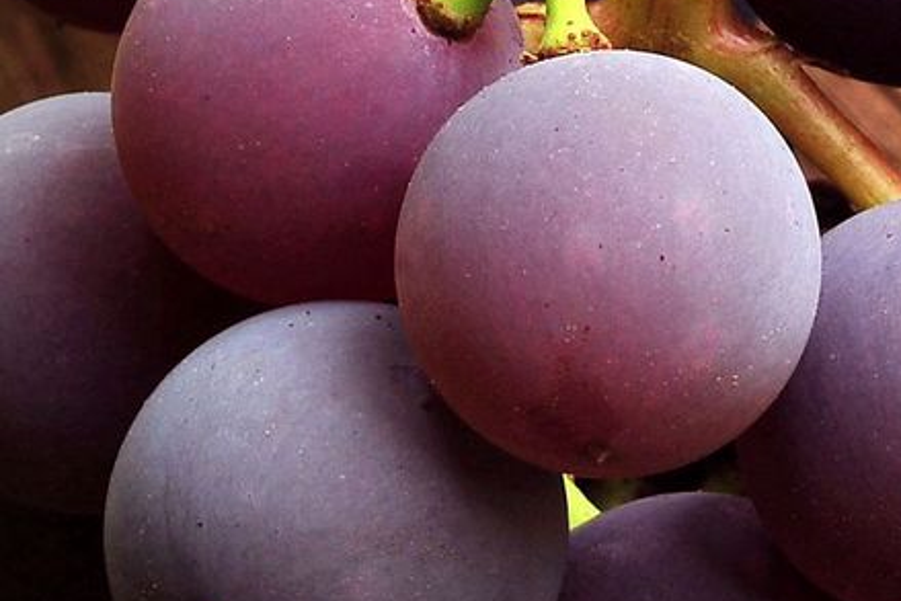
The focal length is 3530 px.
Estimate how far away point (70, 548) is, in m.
0.172
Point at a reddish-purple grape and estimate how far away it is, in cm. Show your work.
Pixel: (610, 263)
Opposite edges: (520, 72), (696, 454)
Size in the image = sqrt((696 - 520)**2 + (454 - 72)**2) = 421 px
Physical size ~ 1.7 cm
Distance = focal length * physical size / size in the image = 3530 * 1.7 / 421 = 14.3 cm
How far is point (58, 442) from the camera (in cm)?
16.0
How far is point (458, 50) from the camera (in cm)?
15.1
